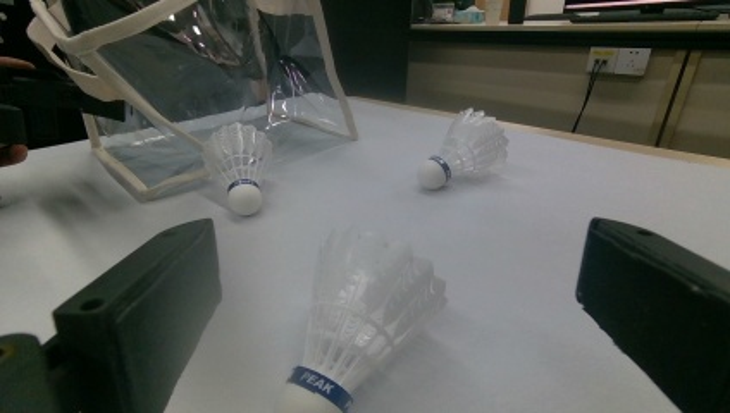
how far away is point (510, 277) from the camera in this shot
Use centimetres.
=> roughly 22 cm
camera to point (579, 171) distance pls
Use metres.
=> roughly 0.34 m
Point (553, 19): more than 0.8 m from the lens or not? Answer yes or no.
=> yes
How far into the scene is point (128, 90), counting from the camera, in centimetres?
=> roughly 27 cm
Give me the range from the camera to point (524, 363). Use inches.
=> roughly 6 in
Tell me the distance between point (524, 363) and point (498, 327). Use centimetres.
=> roughly 2 cm
